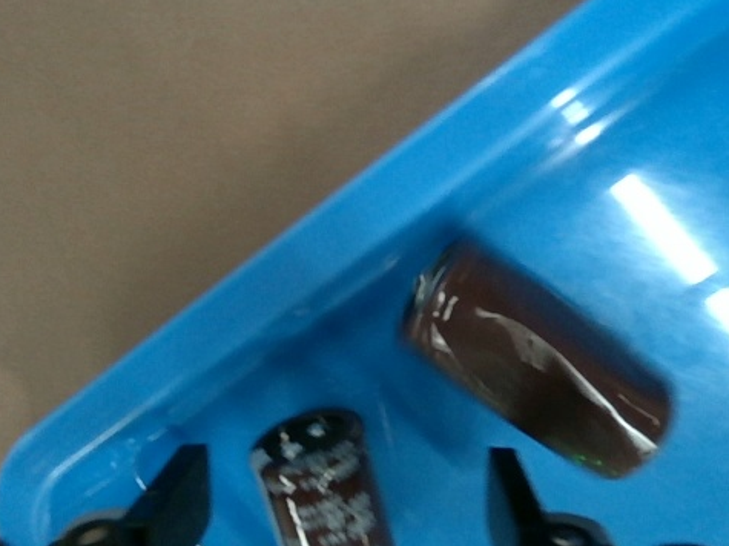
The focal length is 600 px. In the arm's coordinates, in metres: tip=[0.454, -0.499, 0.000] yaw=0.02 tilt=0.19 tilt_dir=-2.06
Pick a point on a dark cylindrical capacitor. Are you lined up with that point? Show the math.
Dark cylindrical capacitor: pixel (312, 465)
Spot straight below the gripper: (346, 488)
Gap right in the picture: about -0.005 m
Gap up in the picture: about 0.017 m
Picture right, in the arm's axes = (cos(yaw), sin(yaw)) = (cos(0.02), sin(0.02)) = (1.000, 0.020)
Picture up, in the arm's axes = (-sin(yaw), cos(yaw)) = (-0.020, 1.000)
Move = gap right * picture right + gap up * picture up = -0.005 * (1.000, 0.020) + 0.017 * (-0.020, 1.000) = (-0.005, 0.017) m
Goal = tip + move = (0.454, -0.499) + (-0.005, 0.017) = (0.449, -0.482) m
Distance to move = sqrt((-0.005)^2 + 0.017^2) = 0.018 m
Lined up (within 0.02 m)? 0.018 < 0.02, so yes
